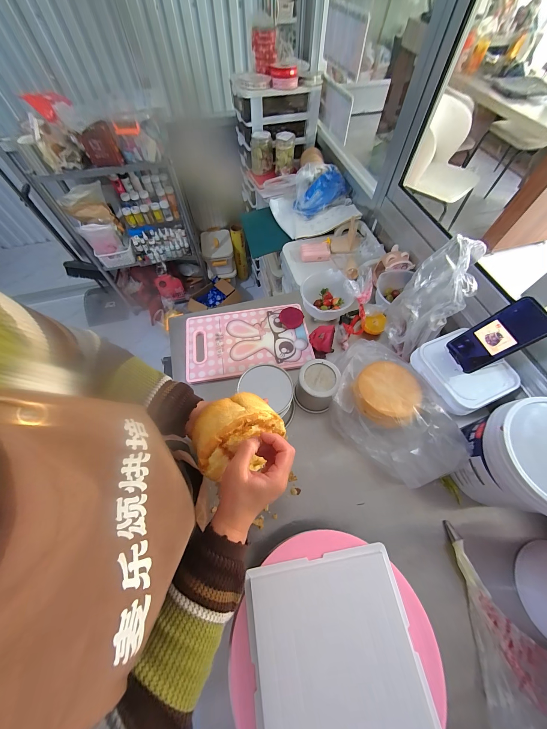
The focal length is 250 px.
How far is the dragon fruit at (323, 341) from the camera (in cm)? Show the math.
Edges: (322, 325), (322, 358)
True size ≈ 9.4 cm
Size in pixels = 358 − 325 = 33 px
Depth = focal length × true size / size in pixels = 250 × 9.4 / 33 = 71.2 cm
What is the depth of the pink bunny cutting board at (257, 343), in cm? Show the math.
Edges: (185, 351), (308, 332)
True size ≈ 36.8 cm
Size in pixels = √((308 − 185)² + (351 − 332)²) = 124 px
Depth = focal length × true size / size in pixels = 250 × 36.8 / 124 = 74.2 cm
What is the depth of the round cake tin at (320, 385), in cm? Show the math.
Edges: (317, 358), (317, 412)
True size ≈ 13.4 cm
Size in pixels = 412 − 358 = 54 px
Depth = focal length × true size / size in pixels = 250 × 13.4 / 54 = 62.0 cm
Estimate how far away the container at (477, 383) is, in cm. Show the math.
Edges: (437, 337), (490, 404)
True size ≈ 19.1 cm
Size in pixels = √((490 − 437)² + (404 − 337)²) = 85 px
Depth = focal length × true size / size in pixels = 250 × 19.1 / 85 = 56.2 cm
